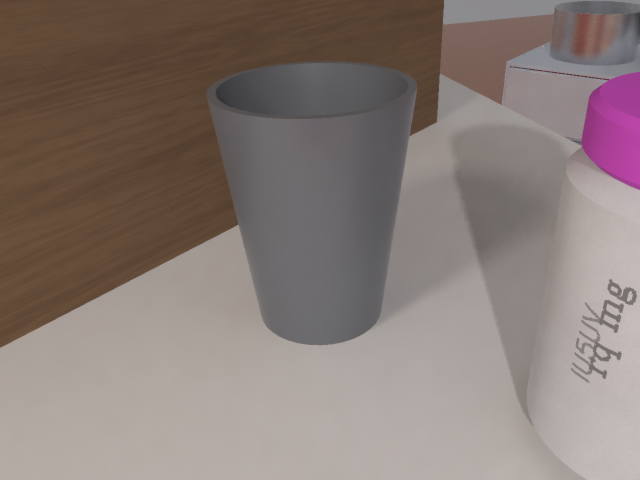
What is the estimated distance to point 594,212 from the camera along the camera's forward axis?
14.1cm

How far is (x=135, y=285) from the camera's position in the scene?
0.272 m

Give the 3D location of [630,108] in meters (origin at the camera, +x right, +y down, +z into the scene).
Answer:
(0.069, -0.029, 0.136)

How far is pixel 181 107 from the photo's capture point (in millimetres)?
270

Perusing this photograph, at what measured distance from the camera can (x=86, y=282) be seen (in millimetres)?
258

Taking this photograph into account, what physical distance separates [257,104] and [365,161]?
2.52 inches

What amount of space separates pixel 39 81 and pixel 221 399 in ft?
0.425

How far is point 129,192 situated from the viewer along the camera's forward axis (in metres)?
0.262

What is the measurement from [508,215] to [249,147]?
0.176m

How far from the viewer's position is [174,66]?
0.855 ft

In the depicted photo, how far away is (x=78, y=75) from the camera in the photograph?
0.751 feet

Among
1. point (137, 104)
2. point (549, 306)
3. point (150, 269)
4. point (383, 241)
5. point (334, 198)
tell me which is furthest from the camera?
point (150, 269)

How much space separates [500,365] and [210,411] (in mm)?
102

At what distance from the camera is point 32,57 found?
0.214 meters

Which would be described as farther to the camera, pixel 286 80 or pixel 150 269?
pixel 150 269

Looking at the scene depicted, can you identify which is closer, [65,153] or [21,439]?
[21,439]

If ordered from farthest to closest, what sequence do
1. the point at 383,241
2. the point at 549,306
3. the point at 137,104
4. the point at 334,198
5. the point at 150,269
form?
the point at 150,269 → the point at 137,104 → the point at 383,241 → the point at 334,198 → the point at 549,306

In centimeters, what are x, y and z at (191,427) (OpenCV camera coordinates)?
(-4.1, 6.0, 19.7)

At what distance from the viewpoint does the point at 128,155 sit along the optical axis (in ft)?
0.839

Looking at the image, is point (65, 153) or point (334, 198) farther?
point (65, 153)

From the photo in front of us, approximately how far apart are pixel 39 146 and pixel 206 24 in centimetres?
9.0

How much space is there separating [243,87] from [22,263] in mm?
108

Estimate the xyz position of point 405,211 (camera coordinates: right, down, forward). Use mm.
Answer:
(45, -15, 326)
